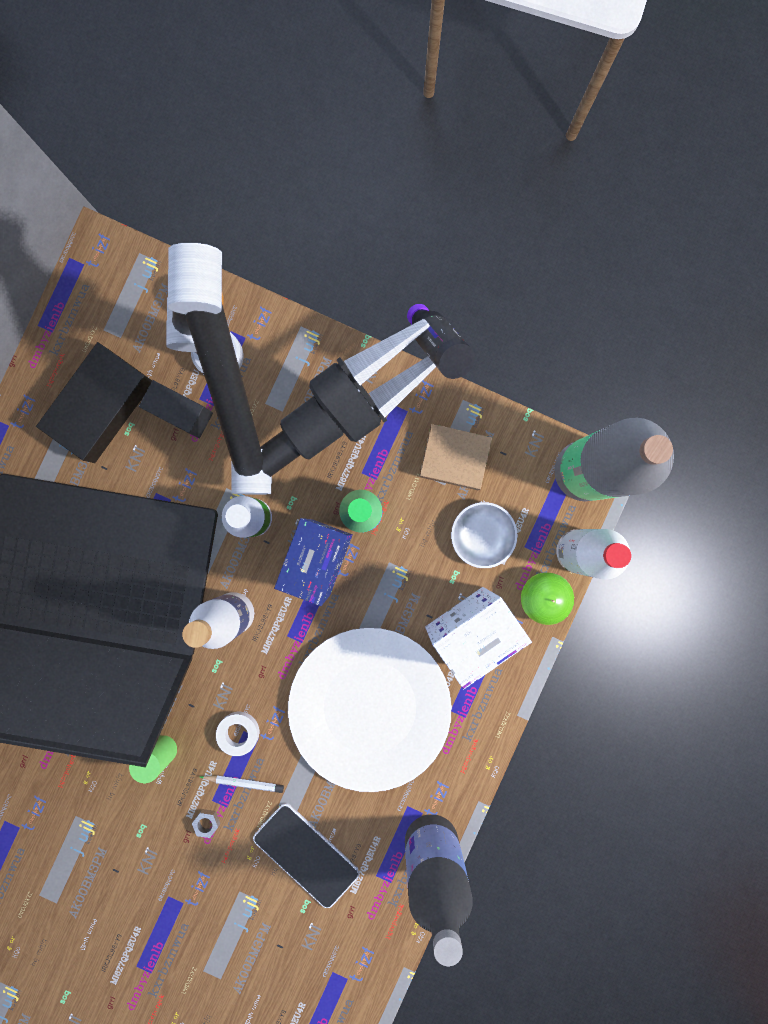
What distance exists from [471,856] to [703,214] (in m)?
1.728

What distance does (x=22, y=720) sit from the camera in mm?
1008

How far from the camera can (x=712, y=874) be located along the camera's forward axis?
2036mm

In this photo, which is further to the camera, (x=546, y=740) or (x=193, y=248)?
(x=546, y=740)

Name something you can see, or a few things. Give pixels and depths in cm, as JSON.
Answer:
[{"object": "laptop", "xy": [95, 615], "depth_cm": 114.4}]

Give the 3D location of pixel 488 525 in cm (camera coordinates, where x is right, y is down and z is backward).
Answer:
(14.9, 1.9, -115.6)

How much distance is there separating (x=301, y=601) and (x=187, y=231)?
130.0 centimetres

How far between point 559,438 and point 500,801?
3.969 ft

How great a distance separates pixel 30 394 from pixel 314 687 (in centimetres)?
58.3

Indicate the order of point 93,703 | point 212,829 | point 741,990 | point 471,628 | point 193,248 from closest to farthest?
1. point 193,248
2. point 471,628
3. point 93,703
4. point 212,829
5. point 741,990

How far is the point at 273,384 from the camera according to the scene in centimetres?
116.4

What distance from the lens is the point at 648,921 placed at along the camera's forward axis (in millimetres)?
2033

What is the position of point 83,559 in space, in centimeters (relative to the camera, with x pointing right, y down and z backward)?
(-42.4, 6.7, -114.6)

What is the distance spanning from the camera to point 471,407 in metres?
1.163

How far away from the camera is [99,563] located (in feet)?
3.759

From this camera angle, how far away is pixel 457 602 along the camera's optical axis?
115.8 cm

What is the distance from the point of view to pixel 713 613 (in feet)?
6.724

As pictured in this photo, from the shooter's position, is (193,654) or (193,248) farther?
(193,654)
